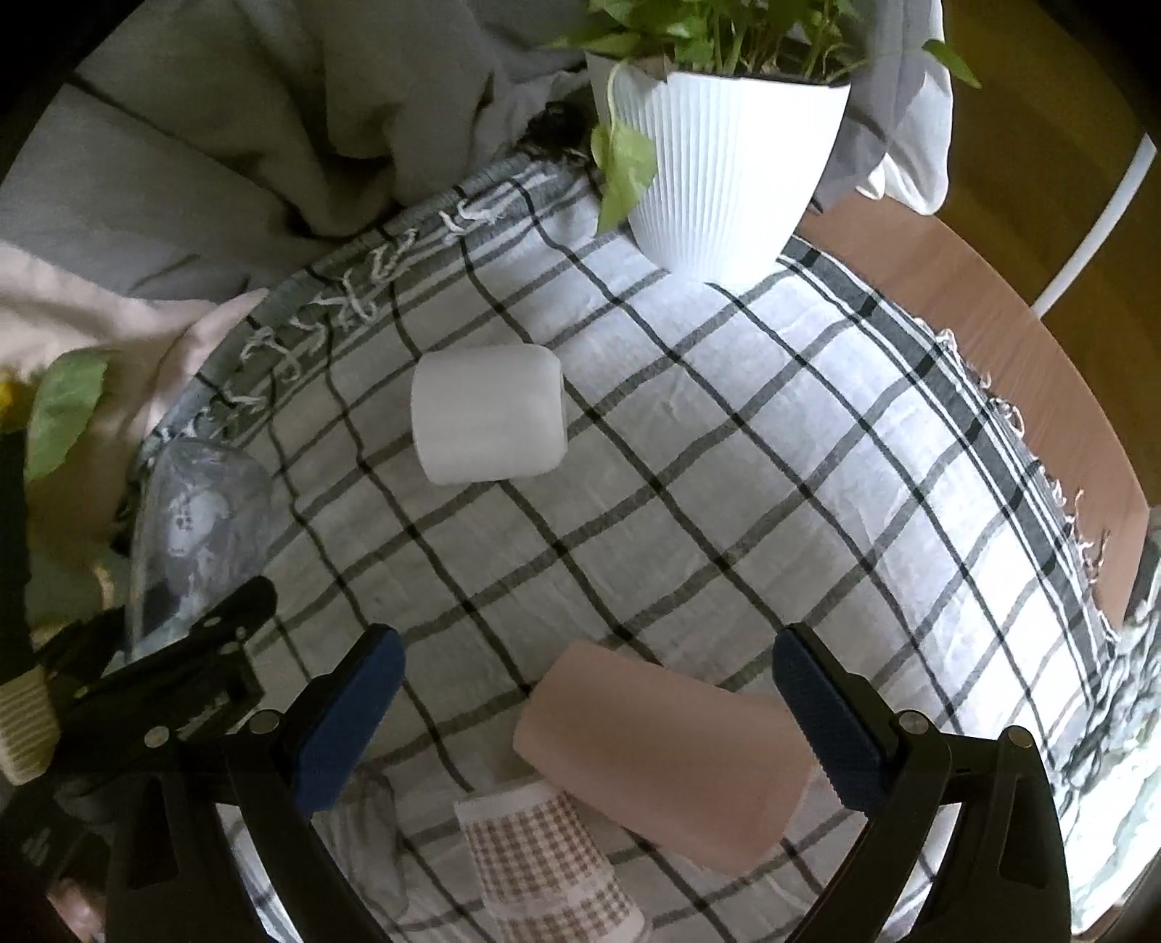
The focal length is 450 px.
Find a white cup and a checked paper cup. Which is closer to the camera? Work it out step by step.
White cup: at (485, 407), depth: about 18.6 cm
Checked paper cup: at (546, 882), depth: about 12.8 cm
Comparison: 12.8 < 18.6
Closer: checked paper cup
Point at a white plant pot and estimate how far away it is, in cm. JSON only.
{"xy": [744, 149], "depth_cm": 15.0}
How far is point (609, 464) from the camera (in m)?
0.23
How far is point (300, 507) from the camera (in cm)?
25.1
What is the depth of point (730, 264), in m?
0.24
